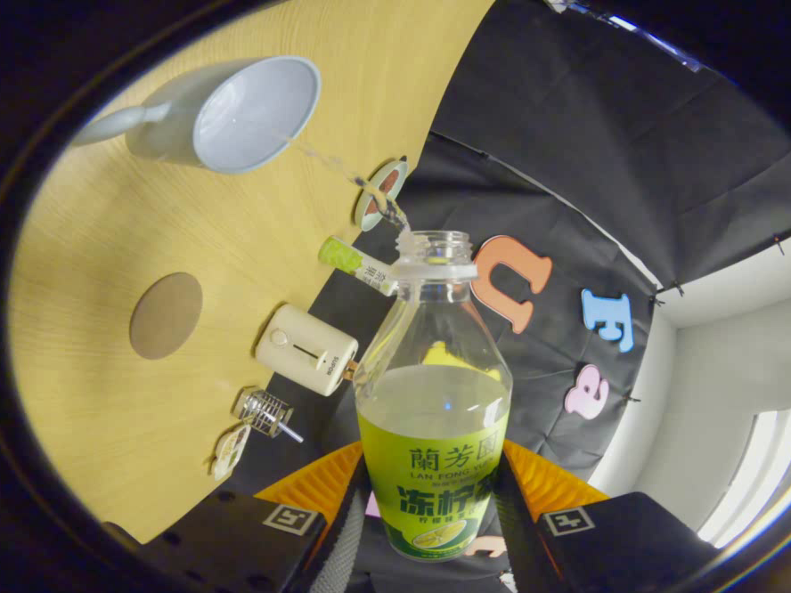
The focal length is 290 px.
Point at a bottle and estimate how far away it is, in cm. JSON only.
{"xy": [434, 377], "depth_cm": 9.8}
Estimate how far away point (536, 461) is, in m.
0.11
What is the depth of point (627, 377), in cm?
109.4
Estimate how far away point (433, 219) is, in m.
0.86
